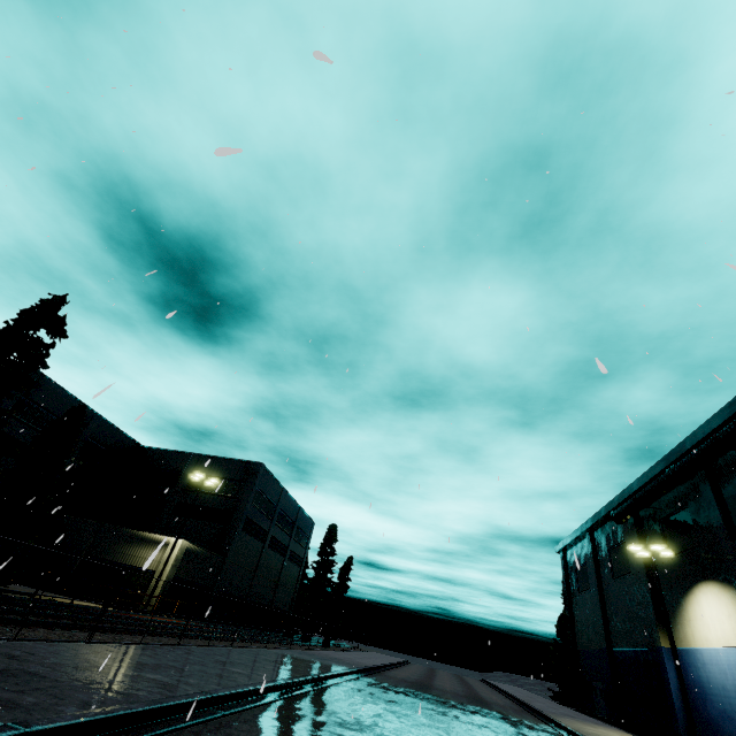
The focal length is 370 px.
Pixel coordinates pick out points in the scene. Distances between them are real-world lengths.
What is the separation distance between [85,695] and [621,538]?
130ft

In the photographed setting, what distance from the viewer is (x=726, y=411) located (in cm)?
2044

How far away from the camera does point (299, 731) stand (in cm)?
834

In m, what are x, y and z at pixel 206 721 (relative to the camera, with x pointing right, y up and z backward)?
(-3.28, -7.19, -7.48)

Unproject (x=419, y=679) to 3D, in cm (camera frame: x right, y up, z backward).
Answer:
(436, -2648, -3133)

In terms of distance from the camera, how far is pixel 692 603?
76.7 ft

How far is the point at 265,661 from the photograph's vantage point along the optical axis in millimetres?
16438

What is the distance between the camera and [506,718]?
19.3 metres

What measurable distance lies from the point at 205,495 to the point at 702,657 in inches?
1666

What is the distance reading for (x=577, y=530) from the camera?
40719 mm

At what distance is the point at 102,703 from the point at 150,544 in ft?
93.4

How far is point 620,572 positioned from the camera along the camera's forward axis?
33.0m

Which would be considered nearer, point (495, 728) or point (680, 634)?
point (495, 728)

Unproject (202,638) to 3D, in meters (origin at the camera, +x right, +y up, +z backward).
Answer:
(-8.54, -14.02, -19.05)

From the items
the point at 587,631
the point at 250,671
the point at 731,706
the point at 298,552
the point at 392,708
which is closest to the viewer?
the point at 250,671

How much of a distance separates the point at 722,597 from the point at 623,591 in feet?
41.9

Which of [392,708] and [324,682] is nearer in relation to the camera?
[392,708]

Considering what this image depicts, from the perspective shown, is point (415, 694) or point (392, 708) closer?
point (392, 708)

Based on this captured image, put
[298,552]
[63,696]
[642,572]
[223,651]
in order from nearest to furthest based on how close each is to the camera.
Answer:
[63,696]
[223,651]
[642,572]
[298,552]

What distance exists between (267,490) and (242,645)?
75.9ft

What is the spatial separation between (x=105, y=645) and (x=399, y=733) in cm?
924

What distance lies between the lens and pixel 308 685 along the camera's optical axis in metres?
14.3

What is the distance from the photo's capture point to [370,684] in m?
19.8
